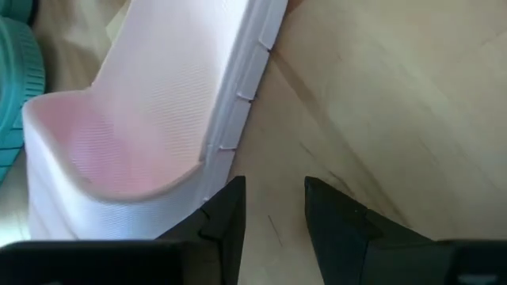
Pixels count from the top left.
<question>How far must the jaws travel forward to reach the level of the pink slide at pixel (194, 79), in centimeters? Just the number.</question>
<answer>5.0</answer>
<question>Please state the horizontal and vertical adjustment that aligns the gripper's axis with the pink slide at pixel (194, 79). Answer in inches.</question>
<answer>1.7 left, 1.6 up</answer>
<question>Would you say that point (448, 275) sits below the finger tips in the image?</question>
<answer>yes</answer>
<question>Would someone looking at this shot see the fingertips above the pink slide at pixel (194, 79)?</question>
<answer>no</answer>
